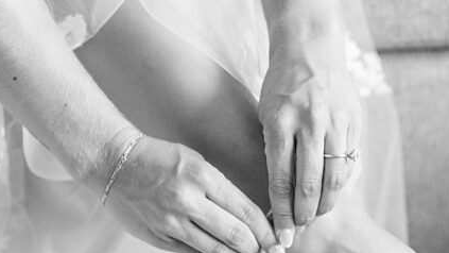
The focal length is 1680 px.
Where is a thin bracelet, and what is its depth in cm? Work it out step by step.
Position in the image: (119, 167)
Opposite edges: (100, 205), (138, 133)
Size in pixels = √((138 - 100)² + (205 - 133)²) = 81 px
Physical size ≈ 5.7 cm
Distance = focal length · physical size / size in pixels = 1680 · 5.7 / 81 = 118.2 cm
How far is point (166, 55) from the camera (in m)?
1.229
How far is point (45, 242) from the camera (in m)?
1.396
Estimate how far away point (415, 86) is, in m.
1.614
